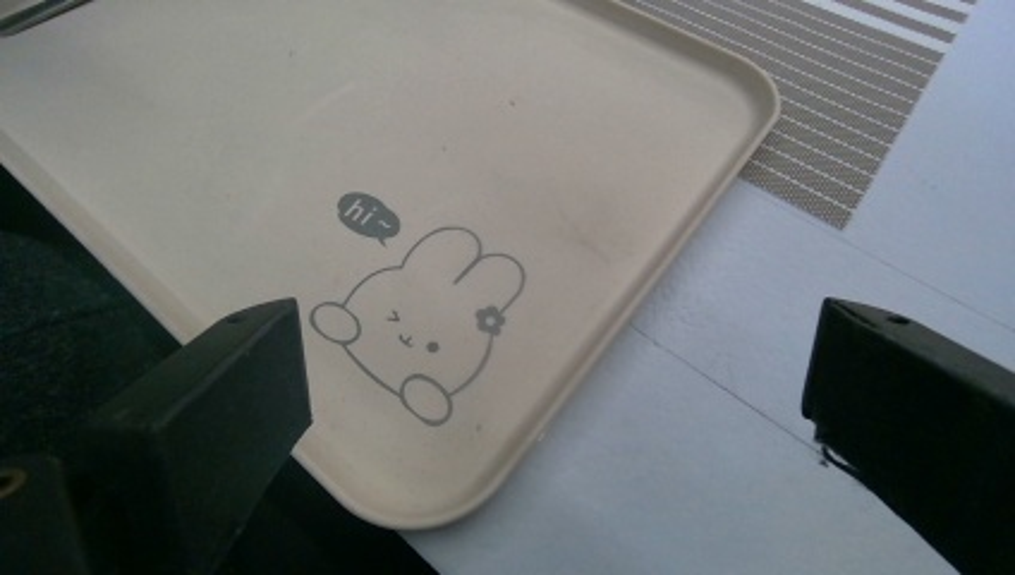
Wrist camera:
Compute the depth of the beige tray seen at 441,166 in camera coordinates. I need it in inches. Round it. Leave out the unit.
9
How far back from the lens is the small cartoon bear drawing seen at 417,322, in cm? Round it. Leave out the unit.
20
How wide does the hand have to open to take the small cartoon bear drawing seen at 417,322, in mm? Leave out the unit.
67
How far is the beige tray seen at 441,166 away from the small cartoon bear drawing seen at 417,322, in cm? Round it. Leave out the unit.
8
